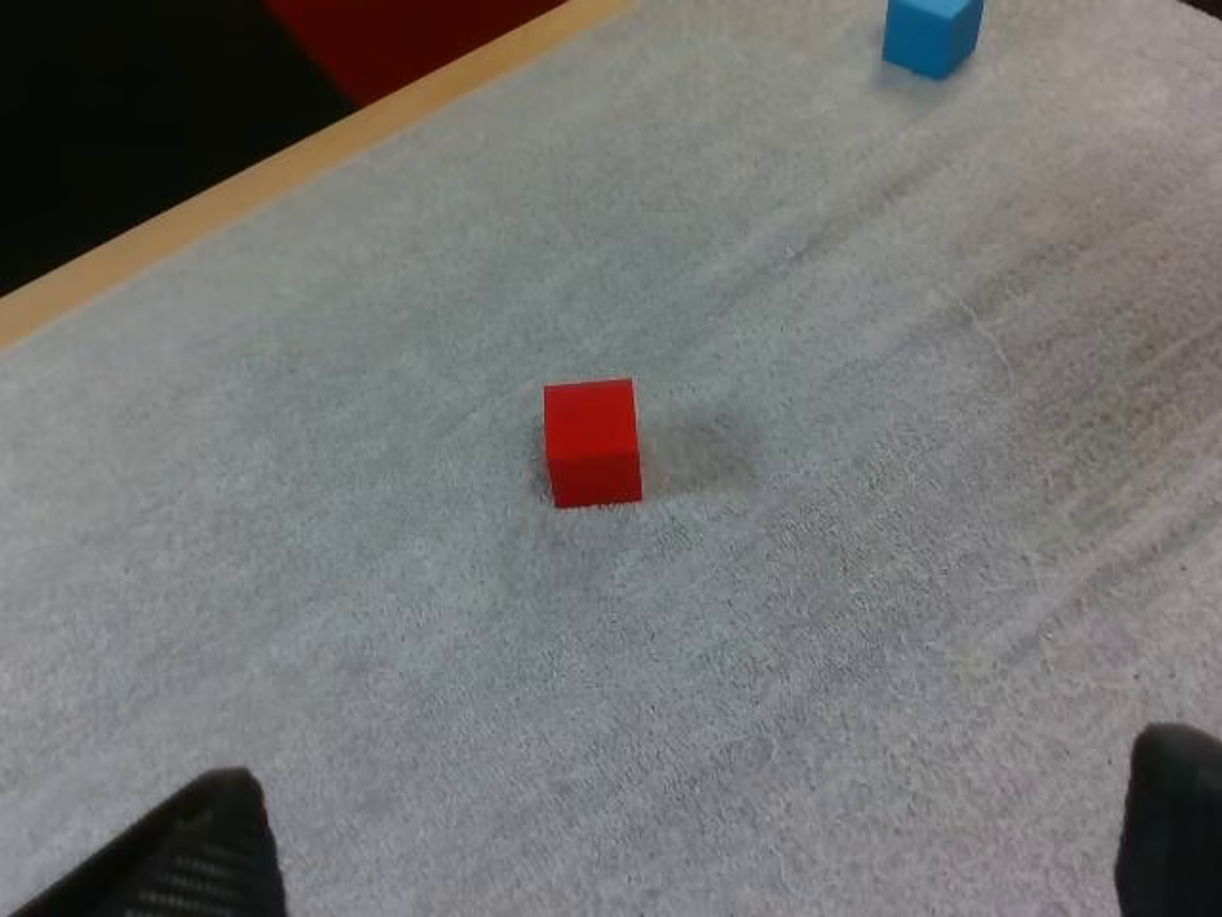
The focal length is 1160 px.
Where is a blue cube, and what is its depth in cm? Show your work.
Position in the image: (932, 33)
Edge pixels: (884, 40), (976, 40)
Span in the image = 976 − 884 = 92 px
Actual span ≈ 4.9 cm
Distance from the camera = focal length × actual span ÷ span in the image = 1160 × 4.9 ÷ 92 = 61.8 cm
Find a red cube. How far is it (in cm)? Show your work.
Position in the image: (594, 442)
Edge pixels: (587, 383), (596, 505)
Span in the image = √((596 − 587)² + (505 − 383)²) = 122 px
Actual span ≈ 5.2 cm
Distance from the camera = focal length × actual span ÷ span in the image = 1160 × 5.2 ÷ 122 = 49.4 cm
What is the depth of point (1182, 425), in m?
0.50
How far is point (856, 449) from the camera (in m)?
0.50
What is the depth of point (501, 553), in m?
0.49
